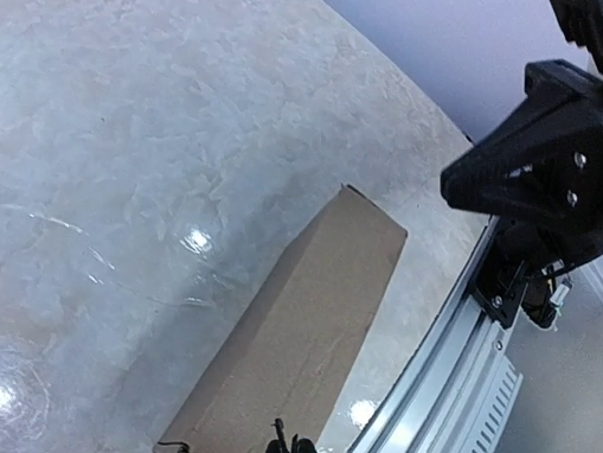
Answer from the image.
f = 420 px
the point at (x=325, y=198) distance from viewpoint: 14.7 inches
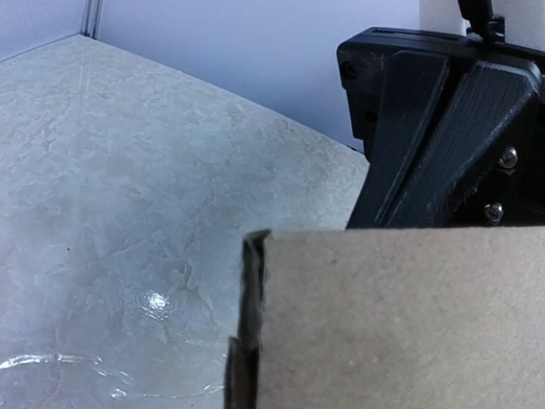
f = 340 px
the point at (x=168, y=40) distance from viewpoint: 24.6 inches
